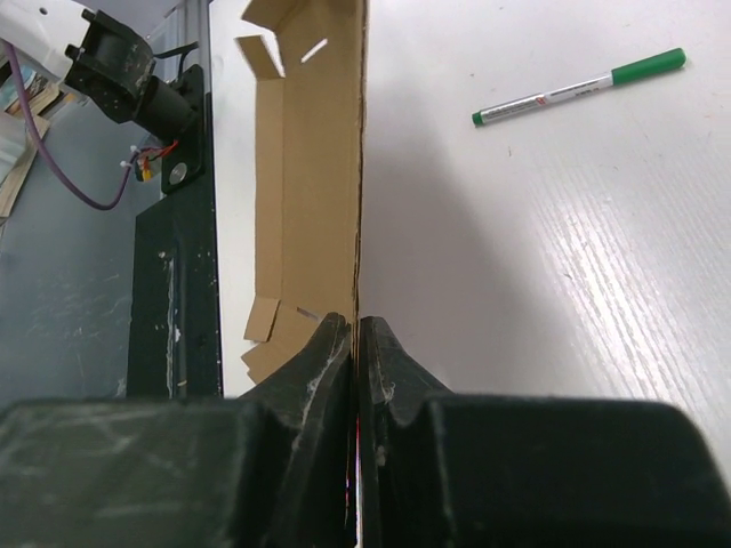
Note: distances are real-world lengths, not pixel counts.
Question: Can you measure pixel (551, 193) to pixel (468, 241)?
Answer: approx. 65mm

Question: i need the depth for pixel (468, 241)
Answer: approx. 332mm

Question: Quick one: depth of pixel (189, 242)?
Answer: approx. 504mm

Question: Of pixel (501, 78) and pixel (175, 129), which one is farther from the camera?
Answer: pixel (175, 129)

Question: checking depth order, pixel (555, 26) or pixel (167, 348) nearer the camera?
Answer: pixel (555, 26)

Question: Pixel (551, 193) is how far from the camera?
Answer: approx. 313mm

